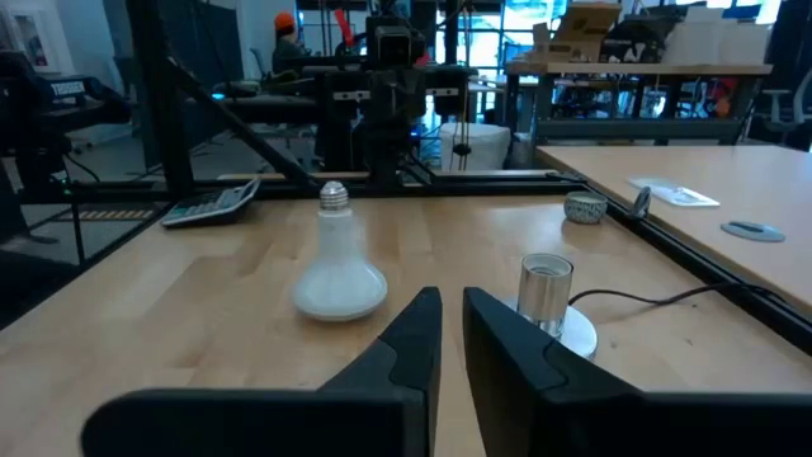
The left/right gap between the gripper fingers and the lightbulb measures 7.4 centimetres left.
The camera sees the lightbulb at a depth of 37.3 centimetres.
